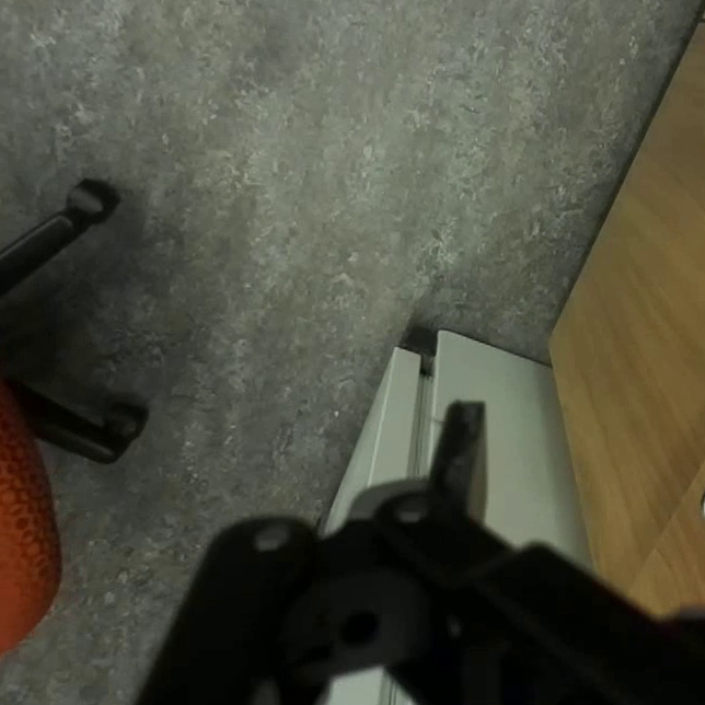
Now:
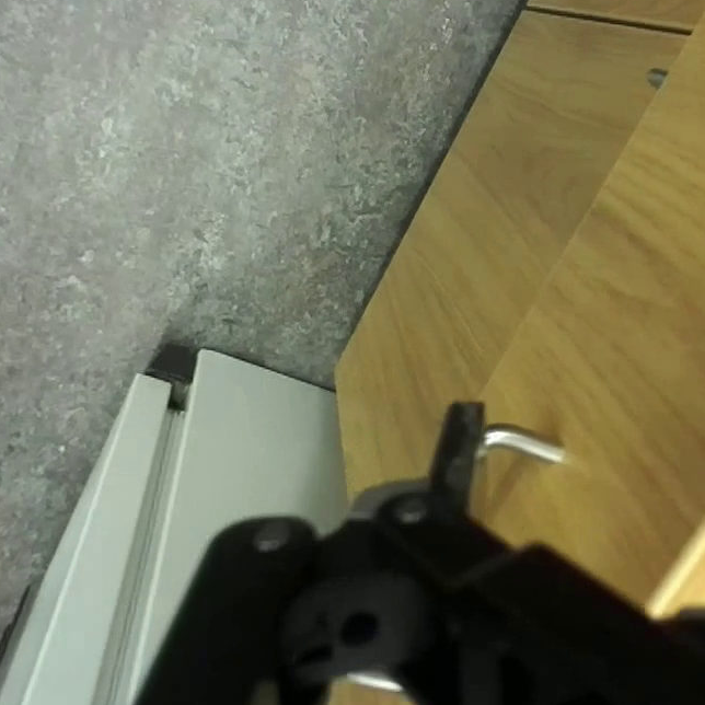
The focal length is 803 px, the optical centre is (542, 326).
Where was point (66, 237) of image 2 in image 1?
[338, 242]
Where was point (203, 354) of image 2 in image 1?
[441, 333]
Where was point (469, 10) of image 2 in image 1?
[652, 27]
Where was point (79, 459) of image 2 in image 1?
[348, 422]
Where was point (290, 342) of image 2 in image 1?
[509, 322]
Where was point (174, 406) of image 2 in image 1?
[424, 373]
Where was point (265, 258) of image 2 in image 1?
[488, 252]
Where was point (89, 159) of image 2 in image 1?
[354, 179]
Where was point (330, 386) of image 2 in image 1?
[544, 361]
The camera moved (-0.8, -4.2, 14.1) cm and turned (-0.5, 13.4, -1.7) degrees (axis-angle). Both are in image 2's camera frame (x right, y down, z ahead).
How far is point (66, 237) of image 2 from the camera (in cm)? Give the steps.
In image 1: (338, 242)
Lens distortion: small
With the camera's turn undone = (338, 242) rotated by (0.5, -13.4, 1.7) degrees = (124, 217)
Disparity in x = 124 - 66 = 58 px
Pixels from centre = 124 - 542 = -418 px
Depth = (focal length * move right - pixels from centre * move ahead) / disparity = (803 * (-0.8) - (-418) * 14.1) / 58 = (-642.4 - (-5893.8)) / 58 = 5251.4 / 58 = 90.5 cm
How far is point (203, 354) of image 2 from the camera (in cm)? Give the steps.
In image 1: (441, 333)
Lens distortion: small
With the camera's turn undone = (441, 333) rotated by (0.5, -13.4, 1.7) degrees = (241, 320)
Disparity in x = 241 - 203 = 38 px
Pixels from centre = 241 - 542 = -301 px
Depth = (focal length * move right - pixels from centre * move ahead) / disparity = (803 * (-0.8) - (-301) * 14.1) / 38 = (-642.4 - (-4244.1)) / 38 = 3601.7 / 38 = 94.8 cm
